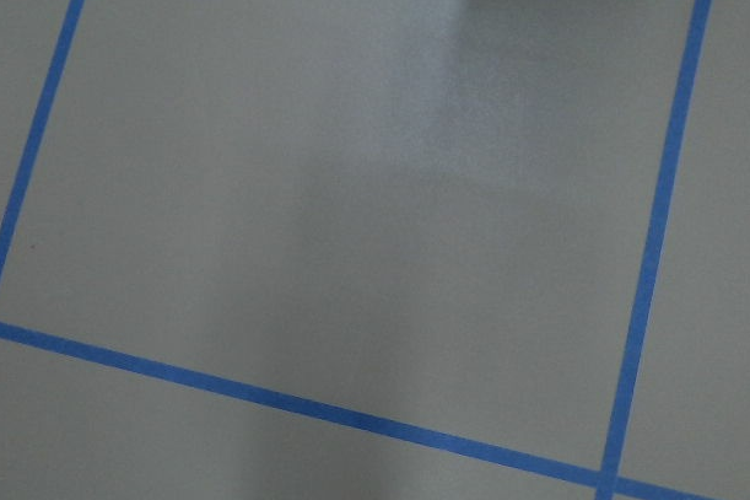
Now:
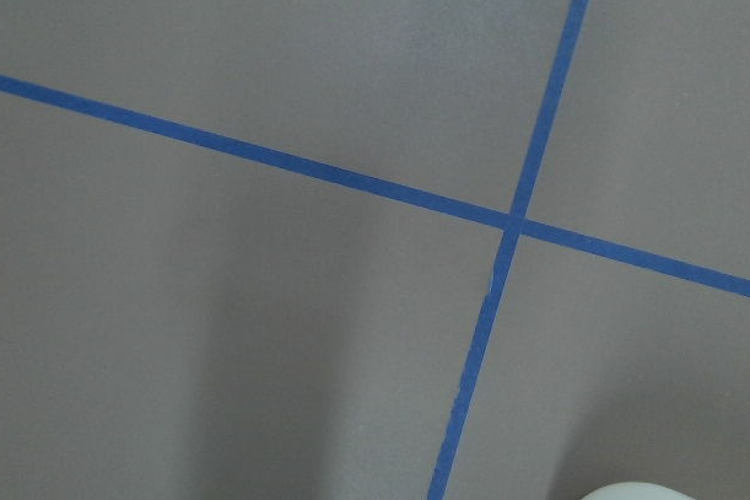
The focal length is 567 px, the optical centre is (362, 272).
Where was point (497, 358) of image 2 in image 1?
out of view
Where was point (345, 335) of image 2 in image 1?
out of view
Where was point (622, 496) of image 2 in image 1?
out of view
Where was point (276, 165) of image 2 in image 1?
[349, 421]
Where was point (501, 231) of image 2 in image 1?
[592, 490]
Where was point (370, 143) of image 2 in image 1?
[447, 396]
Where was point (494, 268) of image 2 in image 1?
out of view
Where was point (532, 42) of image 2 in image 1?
[612, 287]
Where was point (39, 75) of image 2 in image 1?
[102, 330]
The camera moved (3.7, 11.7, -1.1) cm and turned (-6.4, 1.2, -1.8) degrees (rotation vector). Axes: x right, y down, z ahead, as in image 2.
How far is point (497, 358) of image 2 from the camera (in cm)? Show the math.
In image 1: out of view, so can't triangulate
Depth ≈ 35.5 cm
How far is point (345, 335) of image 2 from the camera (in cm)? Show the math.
In image 1: out of view, so can't triangulate
Depth ≈ 35.8 cm
